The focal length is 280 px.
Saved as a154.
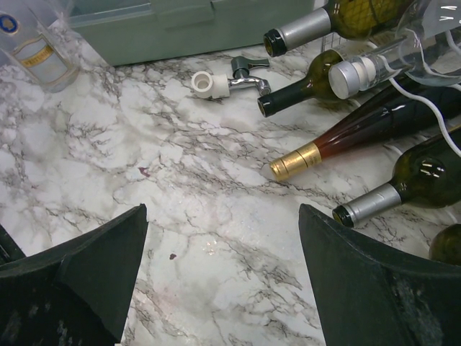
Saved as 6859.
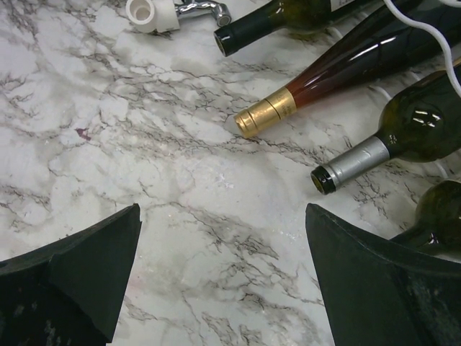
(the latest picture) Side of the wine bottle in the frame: right.
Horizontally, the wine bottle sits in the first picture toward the right.
